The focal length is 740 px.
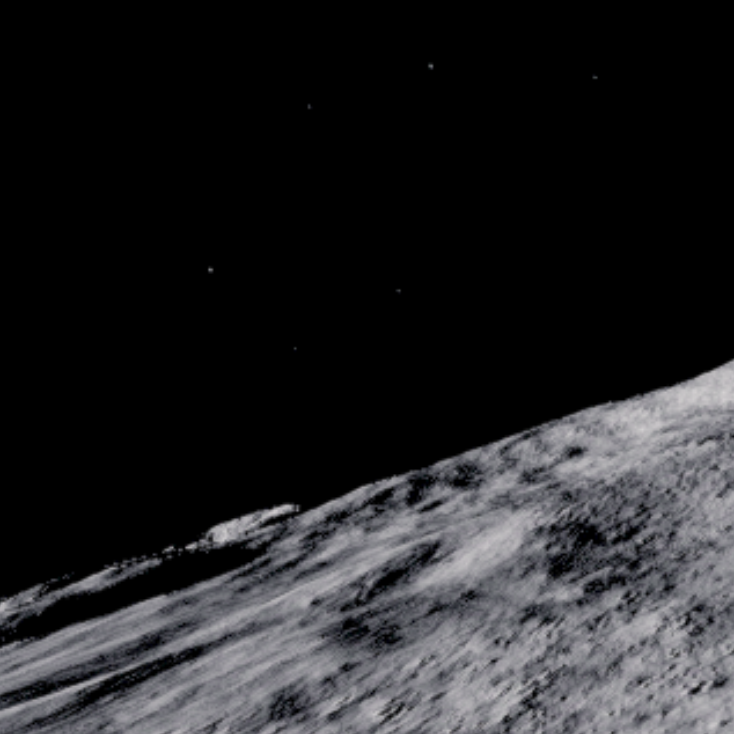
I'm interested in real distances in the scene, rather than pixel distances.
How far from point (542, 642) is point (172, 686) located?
2982cm

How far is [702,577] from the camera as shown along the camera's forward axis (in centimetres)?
2809

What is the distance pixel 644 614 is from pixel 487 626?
982 cm

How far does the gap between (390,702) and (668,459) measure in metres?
56.5

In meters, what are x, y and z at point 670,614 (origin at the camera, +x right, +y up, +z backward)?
(10.62, -8.78, -23.73)

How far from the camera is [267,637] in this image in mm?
55556

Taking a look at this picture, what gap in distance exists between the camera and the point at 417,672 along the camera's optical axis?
29.0 m

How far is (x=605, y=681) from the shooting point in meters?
18.5

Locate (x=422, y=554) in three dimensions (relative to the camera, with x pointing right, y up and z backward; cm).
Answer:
(596, -1888, -7161)

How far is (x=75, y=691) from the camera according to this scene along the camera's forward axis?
5998 centimetres

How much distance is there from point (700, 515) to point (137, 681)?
42089mm

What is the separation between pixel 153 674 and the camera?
57.7 m

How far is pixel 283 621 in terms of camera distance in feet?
211

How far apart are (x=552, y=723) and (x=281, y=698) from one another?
2030 centimetres

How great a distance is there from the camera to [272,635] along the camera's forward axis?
56.2 metres

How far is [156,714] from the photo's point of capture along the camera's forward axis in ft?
133

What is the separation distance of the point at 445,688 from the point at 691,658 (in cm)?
971

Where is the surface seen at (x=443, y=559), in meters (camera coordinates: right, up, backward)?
(7.33, -17.80, -65.60)

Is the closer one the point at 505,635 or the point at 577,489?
the point at 505,635
